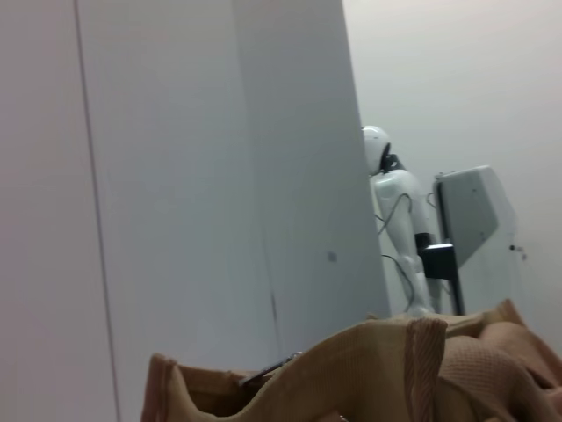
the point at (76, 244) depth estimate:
60.5 cm.
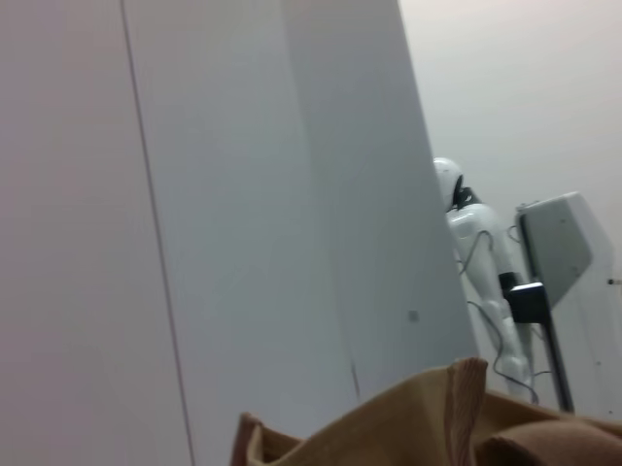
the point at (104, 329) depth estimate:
57.4 cm.
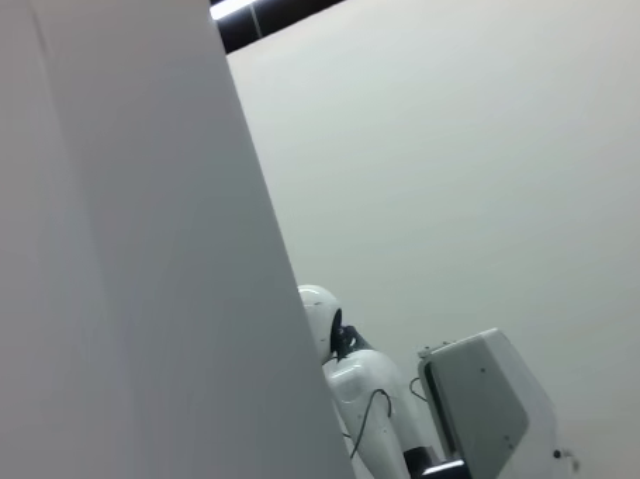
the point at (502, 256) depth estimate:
271.0 cm.
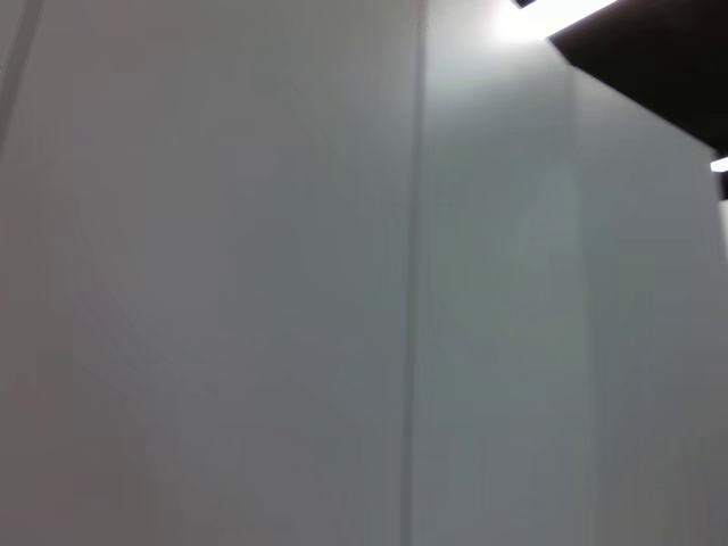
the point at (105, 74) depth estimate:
53.0 cm.
